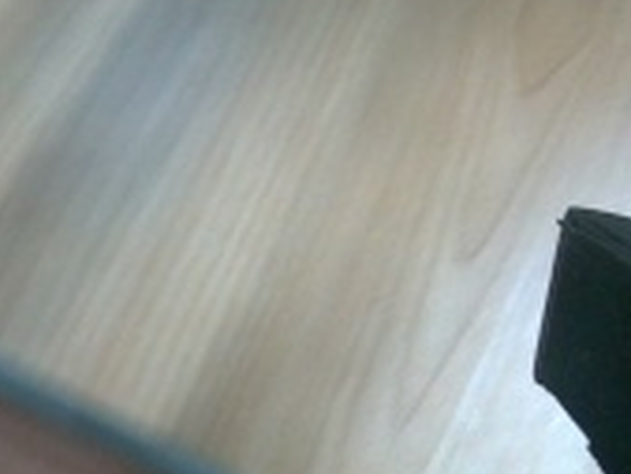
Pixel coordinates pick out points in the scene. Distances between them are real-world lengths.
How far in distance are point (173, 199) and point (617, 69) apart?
0.466 ft

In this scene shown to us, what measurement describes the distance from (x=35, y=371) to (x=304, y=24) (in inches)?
5.36

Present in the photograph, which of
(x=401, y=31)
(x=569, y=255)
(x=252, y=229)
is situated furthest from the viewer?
(x=401, y=31)

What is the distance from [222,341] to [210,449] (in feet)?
0.095

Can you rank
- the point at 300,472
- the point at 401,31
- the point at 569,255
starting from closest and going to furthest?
the point at 569,255 < the point at 300,472 < the point at 401,31

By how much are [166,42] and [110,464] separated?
130mm

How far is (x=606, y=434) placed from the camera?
0.094m

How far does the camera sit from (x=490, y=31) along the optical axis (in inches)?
10.50

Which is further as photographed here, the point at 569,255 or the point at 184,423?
the point at 184,423

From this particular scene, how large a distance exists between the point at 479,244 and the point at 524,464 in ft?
0.197

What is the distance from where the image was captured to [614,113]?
0.260m

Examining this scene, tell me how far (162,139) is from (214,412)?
0.083 metres

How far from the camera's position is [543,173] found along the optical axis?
0.250 m

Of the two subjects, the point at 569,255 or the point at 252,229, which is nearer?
the point at 569,255

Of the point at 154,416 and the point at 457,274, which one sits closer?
the point at 154,416

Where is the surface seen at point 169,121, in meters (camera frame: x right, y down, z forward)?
(-0.045, -0.035, 0.243)

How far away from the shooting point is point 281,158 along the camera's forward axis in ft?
0.795

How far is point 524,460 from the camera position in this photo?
0.218m

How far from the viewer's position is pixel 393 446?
0.216m

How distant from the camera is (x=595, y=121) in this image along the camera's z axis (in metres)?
0.259

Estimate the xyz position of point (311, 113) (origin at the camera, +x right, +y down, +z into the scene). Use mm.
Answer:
(-2, -37, 249)

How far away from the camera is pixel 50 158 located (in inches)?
9.22

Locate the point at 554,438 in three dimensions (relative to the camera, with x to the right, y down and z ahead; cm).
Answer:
(5.9, 5.2, 22.1)
